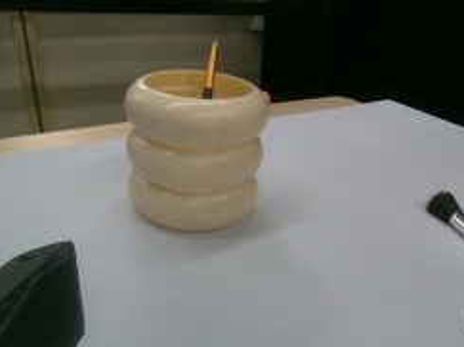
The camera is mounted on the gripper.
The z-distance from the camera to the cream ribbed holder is 0.270 m.
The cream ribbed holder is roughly 0.096 m across.
